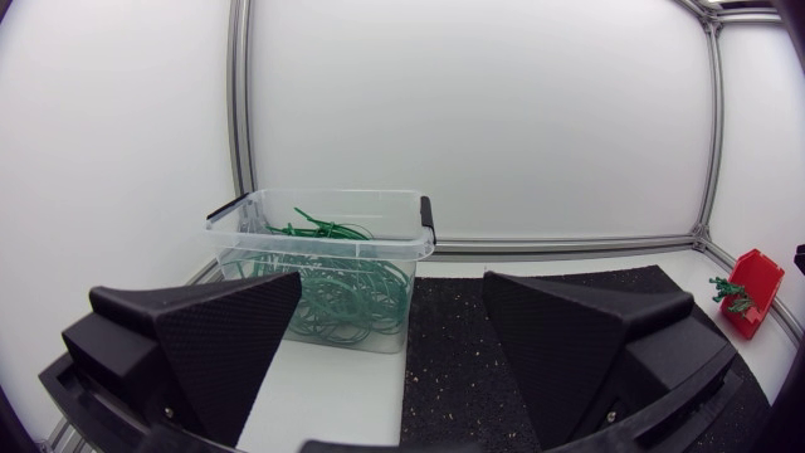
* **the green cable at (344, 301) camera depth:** 308 mm
